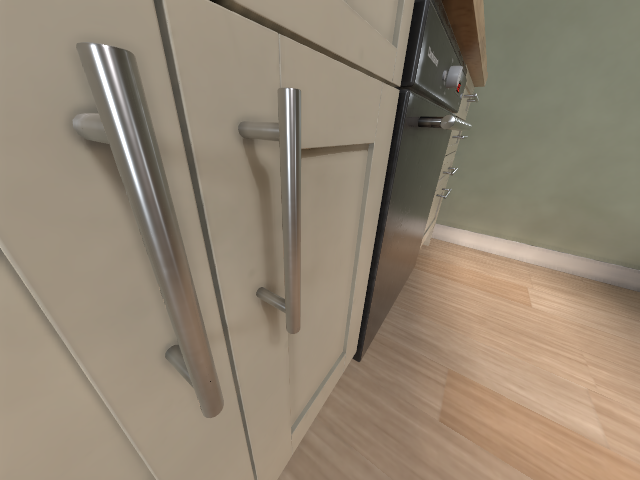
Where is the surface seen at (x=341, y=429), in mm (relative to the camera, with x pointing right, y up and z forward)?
(53, -470, 564)

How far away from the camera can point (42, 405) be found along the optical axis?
0.347ft

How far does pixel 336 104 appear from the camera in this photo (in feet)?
0.706

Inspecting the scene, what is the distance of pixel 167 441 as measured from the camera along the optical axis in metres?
0.162

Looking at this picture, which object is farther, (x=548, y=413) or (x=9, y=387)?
(x=548, y=413)

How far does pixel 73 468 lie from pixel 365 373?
69.4cm

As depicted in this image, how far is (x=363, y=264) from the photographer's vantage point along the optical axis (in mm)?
427

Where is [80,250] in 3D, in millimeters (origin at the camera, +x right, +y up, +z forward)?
(-100, -4, 95)

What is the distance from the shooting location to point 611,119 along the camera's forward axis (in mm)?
998

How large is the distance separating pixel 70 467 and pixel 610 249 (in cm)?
188.4

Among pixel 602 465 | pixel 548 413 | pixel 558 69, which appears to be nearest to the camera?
pixel 602 465

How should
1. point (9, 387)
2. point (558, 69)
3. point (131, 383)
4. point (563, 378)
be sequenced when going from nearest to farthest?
1. point (9, 387)
2. point (131, 383)
3. point (563, 378)
4. point (558, 69)

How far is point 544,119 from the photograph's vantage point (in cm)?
110.9

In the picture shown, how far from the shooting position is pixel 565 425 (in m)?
0.592

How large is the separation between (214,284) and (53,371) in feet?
0.266

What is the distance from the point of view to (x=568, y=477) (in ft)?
1.647

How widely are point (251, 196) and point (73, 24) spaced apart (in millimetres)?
101

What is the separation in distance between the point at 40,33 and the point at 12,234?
0.220ft

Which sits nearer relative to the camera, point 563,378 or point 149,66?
point 149,66

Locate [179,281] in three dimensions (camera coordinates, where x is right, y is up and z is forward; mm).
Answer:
(-55, -16, 89)

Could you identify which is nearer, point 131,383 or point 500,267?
point 131,383

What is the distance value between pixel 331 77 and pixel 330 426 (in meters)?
0.712

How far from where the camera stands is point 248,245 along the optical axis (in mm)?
173
